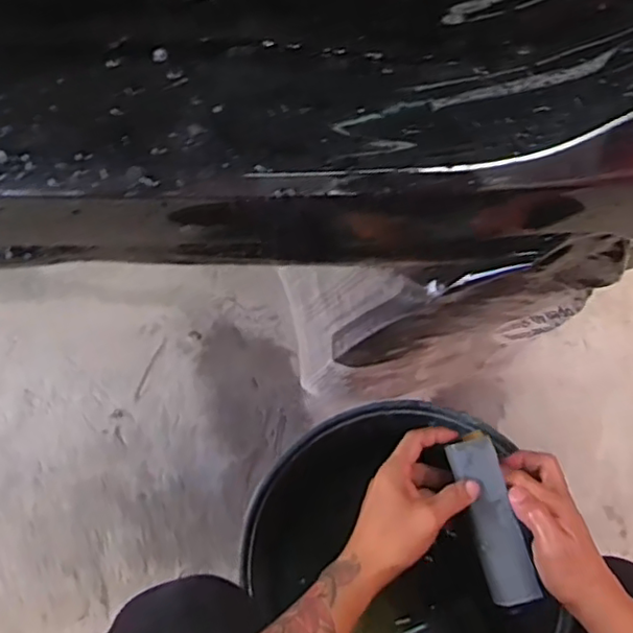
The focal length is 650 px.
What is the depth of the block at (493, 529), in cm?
56.2
